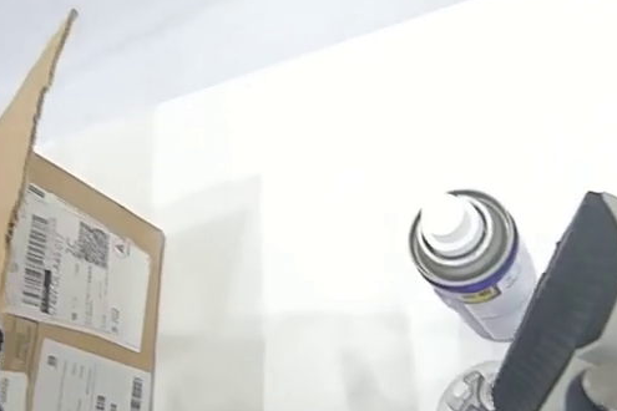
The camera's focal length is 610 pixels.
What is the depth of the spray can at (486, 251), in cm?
25.3
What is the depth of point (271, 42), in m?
1.429
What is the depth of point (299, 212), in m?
0.415
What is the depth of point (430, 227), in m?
0.245
